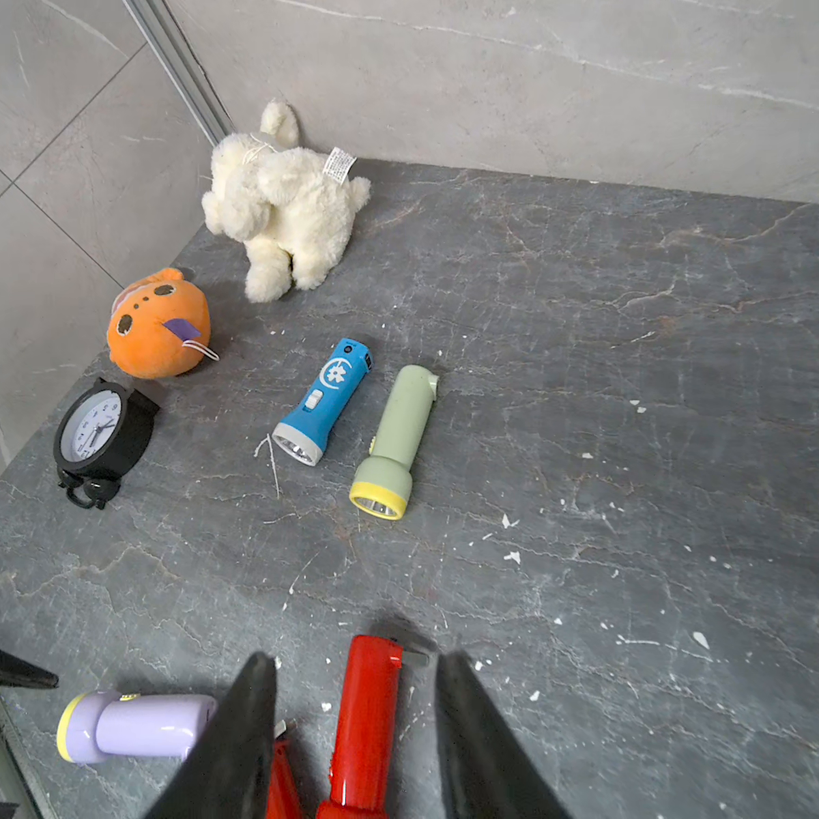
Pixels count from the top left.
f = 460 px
Sideways and up-down adjustment to point the claw at the red flashlight? [cm] Leave out the unit. Count right and down as positive.
[0.1, 20.3]
The red flashlight — how far ahead of the fingertips along the approach axis? [cm] Leave out the unit.
11.7
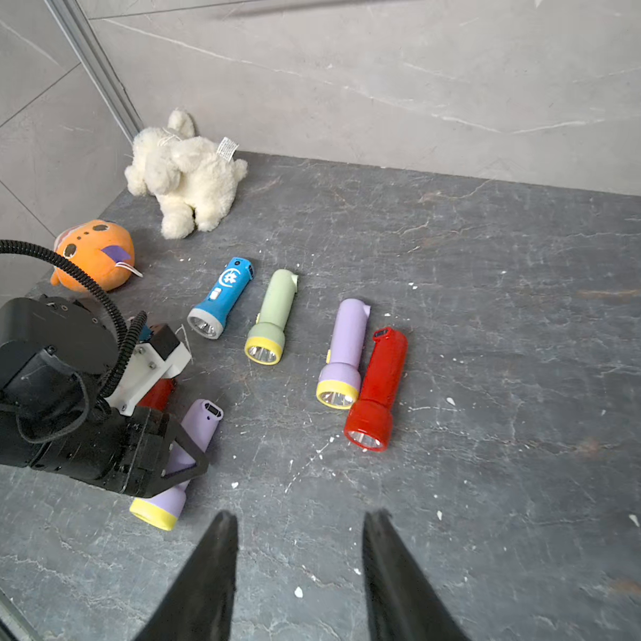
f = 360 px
The lilac flashlight located at (201, 425) — how far ahead of the fingertips along the approach axis? [cm] Leave out the unit.
24.7
